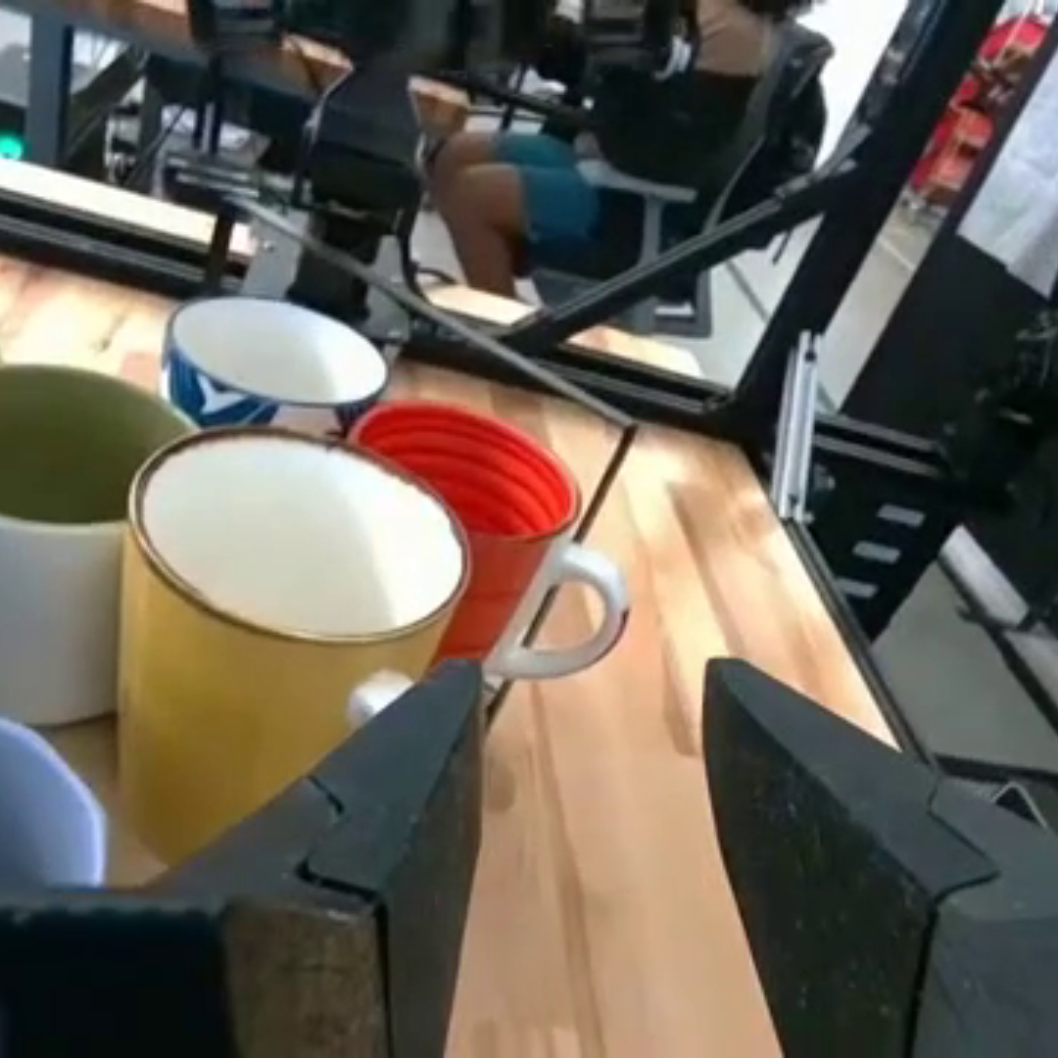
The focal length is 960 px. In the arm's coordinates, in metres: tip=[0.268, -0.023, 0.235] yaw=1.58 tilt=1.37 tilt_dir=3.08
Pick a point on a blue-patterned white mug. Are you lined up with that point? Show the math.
Blue-patterned white mug: at (268, 365)
Where the gripper would land, going straight down: below the image
Offset right in the image ≈ -0.082 m
Offset up in the image ≈ 0.256 m
Image right, in the arm's axes = (cos(yaw), sin(yaw)) = (cos(1.58), sin(1.58)) = (-0.009, 1.000)
Image up, in the arm's axes = (-sin(yaw), cos(yaw)) = (-1.000, -0.009)
Move = offset right · image right + offset up · image up = -0.082 · (-0.009, 1.000) + 0.256 · (-1.000, -0.009) = (-0.255, -0.084) m
Goal = tip + move = (0.268, -0.023) + (-0.255, -0.084) = (0.013, -0.107) m
Length of the move = √((-0.255)² + (-0.084)²) = 0.268 m
Lined up (within 0.02 m)? 0.268 ≥ 0.02, so no
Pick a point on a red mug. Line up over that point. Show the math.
Red mug: at (504, 483)
Where the gripper would land, going straight down: below the image
Offset right in the image ≈ 0.015 m
Offset up in the image ≈ 0.240 m
Image right, in the arm's axes = (cos(yaw), sin(yaw)) = (cos(1.58), sin(1.58)) = (-0.009, 1.000)
Image up, in the arm's axes = (-sin(yaw), cos(yaw)) = (-1.000, -0.009)
Move = offset right · image right + offset up · image up = 0.015 · (-0.009, 1.000) + 0.240 · (-1.000, -0.009) = (-0.240, 0.013) m
Goal = tip + move = (0.268, -0.023) + (-0.240, 0.013) = (0.028, -0.010) m
Length of the move = √((-0.240)² + 0.013²) = 0.240 m
Lined up already (within 0.02 m)? 0.240 ≥ 0.02, so no
